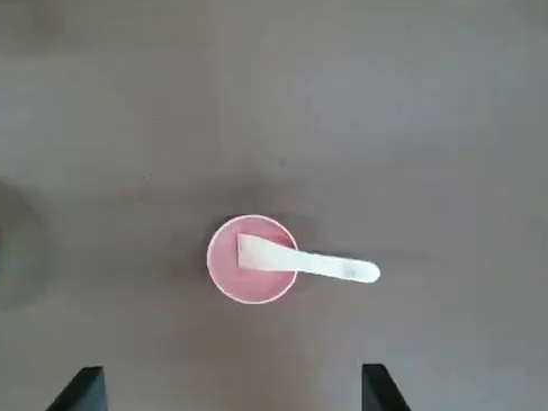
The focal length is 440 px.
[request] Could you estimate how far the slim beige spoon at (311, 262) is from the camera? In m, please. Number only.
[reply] 0.548
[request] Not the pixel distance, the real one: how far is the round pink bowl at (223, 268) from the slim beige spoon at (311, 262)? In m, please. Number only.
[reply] 0.121
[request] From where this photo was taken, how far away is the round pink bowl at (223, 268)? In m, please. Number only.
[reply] 0.584
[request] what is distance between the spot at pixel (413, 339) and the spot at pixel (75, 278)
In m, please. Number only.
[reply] 0.505
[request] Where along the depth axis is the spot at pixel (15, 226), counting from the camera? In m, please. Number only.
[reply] 0.627
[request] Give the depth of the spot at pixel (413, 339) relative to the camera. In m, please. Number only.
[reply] 0.634
